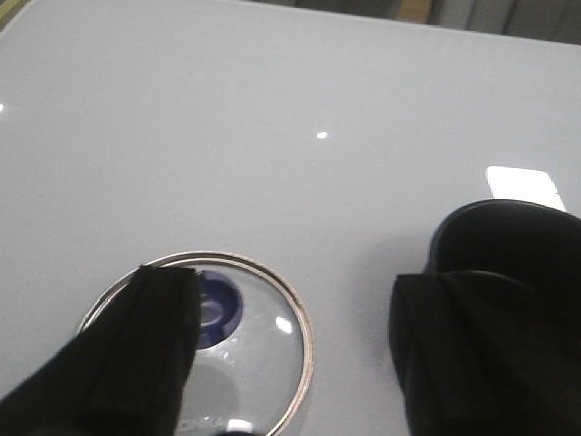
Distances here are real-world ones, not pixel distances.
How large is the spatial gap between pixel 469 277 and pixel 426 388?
1.234 ft

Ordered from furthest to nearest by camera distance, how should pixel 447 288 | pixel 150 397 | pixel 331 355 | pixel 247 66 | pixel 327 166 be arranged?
pixel 247 66, pixel 327 166, pixel 331 355, pixel 447 288, pixel 150 397

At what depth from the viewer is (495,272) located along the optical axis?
43.9cm

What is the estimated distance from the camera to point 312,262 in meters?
0.45

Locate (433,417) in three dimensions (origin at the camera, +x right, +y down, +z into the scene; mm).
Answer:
(23, 32, 82)

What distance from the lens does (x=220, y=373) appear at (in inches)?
14.61

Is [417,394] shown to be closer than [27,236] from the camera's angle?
Yes

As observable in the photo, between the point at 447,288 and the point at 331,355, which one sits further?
the point at 331,355

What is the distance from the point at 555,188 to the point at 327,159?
0.26 meters

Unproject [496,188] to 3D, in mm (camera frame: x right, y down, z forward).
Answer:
(226, -32, 546)

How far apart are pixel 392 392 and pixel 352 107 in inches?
14.51

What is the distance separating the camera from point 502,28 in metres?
1.25

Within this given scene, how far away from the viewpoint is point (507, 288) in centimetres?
43.4

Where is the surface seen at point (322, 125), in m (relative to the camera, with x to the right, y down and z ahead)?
(0.038, -0.111, 0.594)

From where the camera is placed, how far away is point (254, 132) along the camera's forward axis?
22.46 inches

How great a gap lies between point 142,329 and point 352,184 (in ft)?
1.48

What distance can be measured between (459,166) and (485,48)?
0.32 metres

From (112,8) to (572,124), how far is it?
0.67m

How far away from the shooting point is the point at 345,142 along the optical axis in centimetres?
57.7

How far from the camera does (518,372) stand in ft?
0.25

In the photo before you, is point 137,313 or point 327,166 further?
point 327,166

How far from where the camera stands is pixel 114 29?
0.69 m

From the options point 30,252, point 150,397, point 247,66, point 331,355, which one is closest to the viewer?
point 150,397
